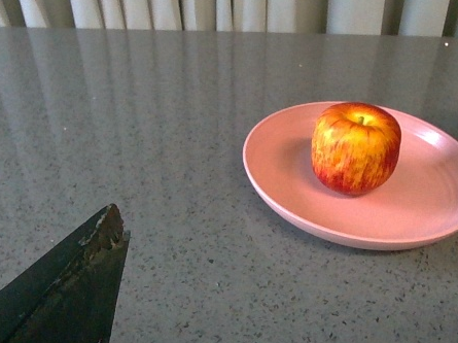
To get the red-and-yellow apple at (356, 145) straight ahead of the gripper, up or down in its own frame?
down
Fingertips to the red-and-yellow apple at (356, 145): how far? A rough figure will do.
21 cm
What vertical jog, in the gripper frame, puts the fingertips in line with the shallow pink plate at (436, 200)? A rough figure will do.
down: 15 cm
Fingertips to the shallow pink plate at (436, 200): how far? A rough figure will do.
27 cm
